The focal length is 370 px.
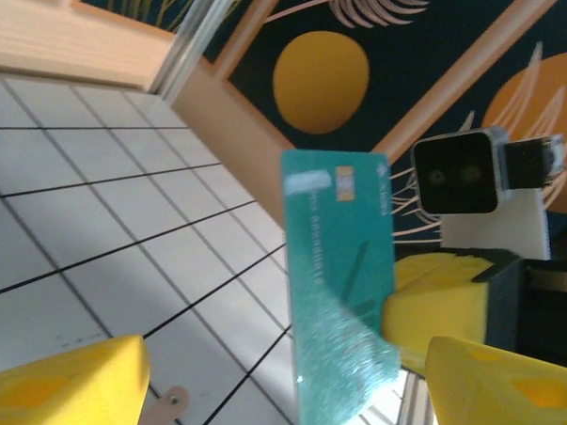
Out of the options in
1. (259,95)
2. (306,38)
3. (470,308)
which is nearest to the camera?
(470,308)

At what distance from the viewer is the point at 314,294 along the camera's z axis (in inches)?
4.20

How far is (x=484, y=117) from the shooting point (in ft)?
1.89

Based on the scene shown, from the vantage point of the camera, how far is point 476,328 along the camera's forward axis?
128 mm

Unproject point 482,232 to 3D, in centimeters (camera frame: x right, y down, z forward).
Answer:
(10.7, 1.1, 19.9)

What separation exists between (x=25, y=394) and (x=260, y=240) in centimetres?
54.7

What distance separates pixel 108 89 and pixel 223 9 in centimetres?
26.4

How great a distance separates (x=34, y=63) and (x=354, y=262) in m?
0.63

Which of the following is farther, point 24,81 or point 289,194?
point 24,81

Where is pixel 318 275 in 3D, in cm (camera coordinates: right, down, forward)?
(1.0, 1.8, 10.8)

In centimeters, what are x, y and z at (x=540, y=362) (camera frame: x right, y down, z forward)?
(5.3, 3.1, 7.5)

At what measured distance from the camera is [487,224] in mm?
197

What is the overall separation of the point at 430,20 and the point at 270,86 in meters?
0.29

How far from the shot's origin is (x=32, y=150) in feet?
1.43

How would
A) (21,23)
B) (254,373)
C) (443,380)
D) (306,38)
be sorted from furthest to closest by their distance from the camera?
(306,38)
(21,23)
(254,373)
(443,380)

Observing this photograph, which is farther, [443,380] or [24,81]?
[24,81]

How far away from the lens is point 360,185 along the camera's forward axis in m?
0.12

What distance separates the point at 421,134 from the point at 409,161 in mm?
47

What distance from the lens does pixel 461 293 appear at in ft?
0.43

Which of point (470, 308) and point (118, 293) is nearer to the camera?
point (470, 308)

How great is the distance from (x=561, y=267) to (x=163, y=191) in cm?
48.2

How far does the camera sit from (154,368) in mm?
344

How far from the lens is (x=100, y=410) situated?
70mm
